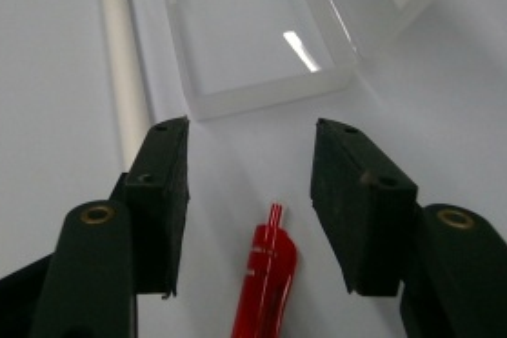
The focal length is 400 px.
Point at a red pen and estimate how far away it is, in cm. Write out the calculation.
Pixel: (266, 275)
Opposite edges: (247, 269), (293, 279)
Size in pixels = sqrt((293 - 247)^2 + (279 - 269)^2) = 47 px
Real size: about 1.6 cm
Depth = focal length * real size / size in pixels = 400 * 1.6 / 47 = 13.6 cm
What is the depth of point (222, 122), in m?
0.170
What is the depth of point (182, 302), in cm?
13.8
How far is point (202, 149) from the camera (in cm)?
16.5
